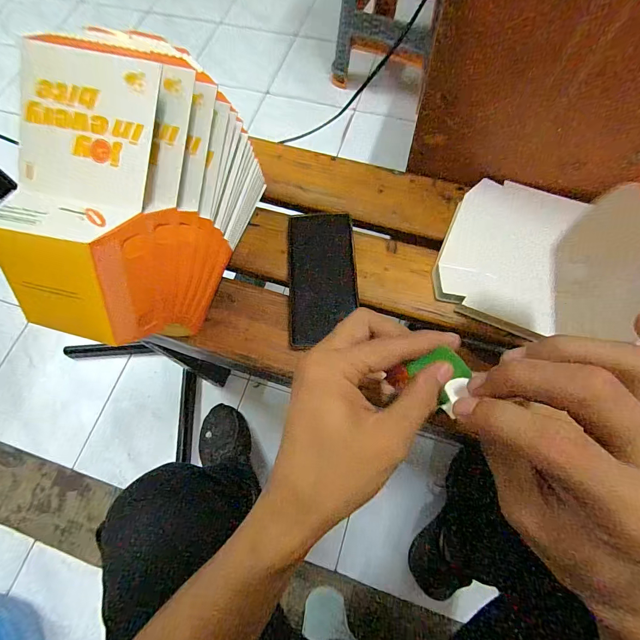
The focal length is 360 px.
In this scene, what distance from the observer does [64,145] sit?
0.272 metres

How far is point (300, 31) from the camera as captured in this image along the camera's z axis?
135.7cm

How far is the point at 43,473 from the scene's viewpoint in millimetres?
797

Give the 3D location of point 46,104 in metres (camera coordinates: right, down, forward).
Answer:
(-0.207, -0.163, 0.270)

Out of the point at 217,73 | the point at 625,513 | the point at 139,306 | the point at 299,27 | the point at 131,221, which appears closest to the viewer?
the point at 625,513

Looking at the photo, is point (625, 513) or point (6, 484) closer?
point (625, 513)

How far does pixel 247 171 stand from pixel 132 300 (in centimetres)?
21.0

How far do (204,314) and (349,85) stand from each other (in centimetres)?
112.6

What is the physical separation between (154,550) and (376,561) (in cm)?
52.0

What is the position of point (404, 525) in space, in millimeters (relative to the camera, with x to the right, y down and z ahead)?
(166, 402, 700)

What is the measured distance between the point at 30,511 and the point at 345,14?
152.7cm

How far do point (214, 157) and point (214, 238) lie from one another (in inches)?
3.02

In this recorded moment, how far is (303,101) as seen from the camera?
3.994ft

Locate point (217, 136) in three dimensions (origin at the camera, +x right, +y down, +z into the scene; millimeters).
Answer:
(-97, -174, 337)

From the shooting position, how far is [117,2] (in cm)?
158.3

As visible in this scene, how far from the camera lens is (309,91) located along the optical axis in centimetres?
123.5

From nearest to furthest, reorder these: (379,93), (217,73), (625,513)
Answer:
1. (625,513)
2. (379,93)
3. (217,73)

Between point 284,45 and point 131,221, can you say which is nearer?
point 131,221

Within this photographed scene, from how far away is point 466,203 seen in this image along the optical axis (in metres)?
0.423

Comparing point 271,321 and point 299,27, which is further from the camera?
point 299,27

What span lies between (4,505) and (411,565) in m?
0.874

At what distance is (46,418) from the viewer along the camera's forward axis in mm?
840

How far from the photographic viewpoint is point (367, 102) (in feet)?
3.668
